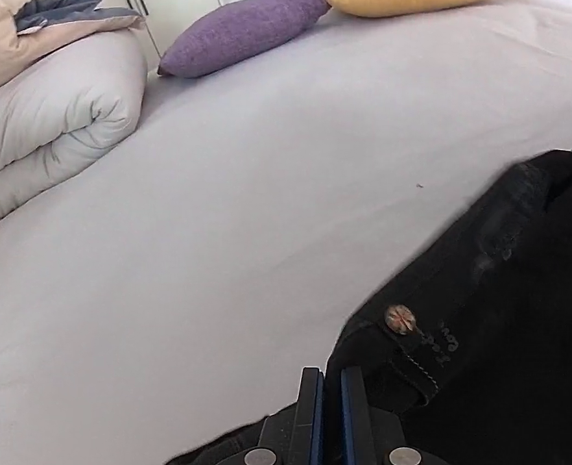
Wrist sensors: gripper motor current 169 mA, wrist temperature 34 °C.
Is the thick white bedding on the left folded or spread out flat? It is folded over into a thick bundle.
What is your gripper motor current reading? The gripper motor current is 169 mA.
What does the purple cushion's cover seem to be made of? It seems to be made of woven fabric.
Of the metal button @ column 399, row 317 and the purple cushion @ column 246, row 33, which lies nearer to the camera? The metal button.
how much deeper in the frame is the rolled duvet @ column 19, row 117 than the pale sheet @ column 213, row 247 29.0 centimeters.
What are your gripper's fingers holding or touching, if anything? They are at the edge of a black garment and seem to be pinching it.
